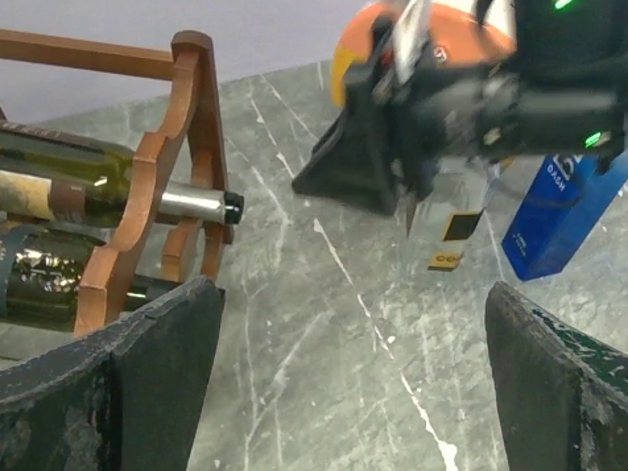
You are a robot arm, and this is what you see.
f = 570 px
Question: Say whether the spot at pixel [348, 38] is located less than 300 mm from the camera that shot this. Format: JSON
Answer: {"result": false}

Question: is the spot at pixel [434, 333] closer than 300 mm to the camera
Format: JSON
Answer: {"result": false}

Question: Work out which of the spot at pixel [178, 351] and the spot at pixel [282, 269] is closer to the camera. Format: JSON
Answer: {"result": "spot at pixel [178, 351]"}

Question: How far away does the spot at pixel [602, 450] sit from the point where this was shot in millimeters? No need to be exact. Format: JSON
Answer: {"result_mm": 70}

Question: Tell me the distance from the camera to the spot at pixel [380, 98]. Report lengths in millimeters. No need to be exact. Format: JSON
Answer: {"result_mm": 303}

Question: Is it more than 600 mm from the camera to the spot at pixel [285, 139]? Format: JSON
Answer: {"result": true}

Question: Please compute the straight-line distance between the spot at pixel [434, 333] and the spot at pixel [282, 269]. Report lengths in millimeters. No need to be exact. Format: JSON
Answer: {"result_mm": 181}

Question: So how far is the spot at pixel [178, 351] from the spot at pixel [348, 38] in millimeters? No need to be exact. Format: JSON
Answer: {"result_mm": 531}

